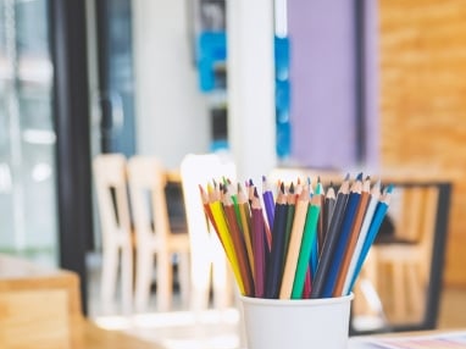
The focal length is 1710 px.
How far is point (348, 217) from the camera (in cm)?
118.2
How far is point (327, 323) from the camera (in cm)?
122.6
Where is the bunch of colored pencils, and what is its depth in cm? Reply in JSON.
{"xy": [295, 234], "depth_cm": 117.7}
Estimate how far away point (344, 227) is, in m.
1.184
